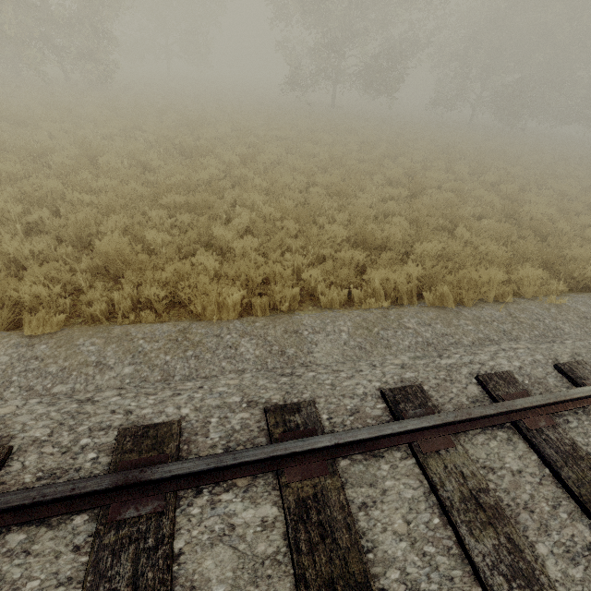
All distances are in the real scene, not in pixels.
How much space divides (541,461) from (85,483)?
3757 mm

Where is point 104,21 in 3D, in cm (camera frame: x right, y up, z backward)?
(-1237, 1776, -1917)

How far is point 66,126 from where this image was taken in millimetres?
11430

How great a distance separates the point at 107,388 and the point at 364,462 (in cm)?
255

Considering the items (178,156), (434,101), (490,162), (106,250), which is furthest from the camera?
(434,101)

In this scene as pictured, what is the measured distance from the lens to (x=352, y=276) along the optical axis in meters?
5.42

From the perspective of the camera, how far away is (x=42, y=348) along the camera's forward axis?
325cm

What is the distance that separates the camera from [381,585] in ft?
6.31

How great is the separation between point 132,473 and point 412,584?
6.62 feet

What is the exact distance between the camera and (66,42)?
17.3m

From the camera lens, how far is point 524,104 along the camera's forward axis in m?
26.5

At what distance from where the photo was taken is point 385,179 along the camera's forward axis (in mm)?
11219

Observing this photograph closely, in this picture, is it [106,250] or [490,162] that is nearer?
[106,250]

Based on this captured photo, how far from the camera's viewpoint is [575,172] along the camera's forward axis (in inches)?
644

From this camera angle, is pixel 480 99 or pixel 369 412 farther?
pixel 480 99

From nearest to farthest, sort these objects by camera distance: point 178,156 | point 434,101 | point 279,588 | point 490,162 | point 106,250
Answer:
point 279,588 → point 106,250 → point 178,156 → point 490,162 → point 434,101

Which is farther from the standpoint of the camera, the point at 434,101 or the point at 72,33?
the point at 434,101

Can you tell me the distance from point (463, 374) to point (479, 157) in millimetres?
17906

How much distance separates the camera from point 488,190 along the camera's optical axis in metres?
11.7

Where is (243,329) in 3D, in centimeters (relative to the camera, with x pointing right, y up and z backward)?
(-68, -44, -384)

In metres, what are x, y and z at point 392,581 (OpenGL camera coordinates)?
(0.64, -1.88, -1.95)
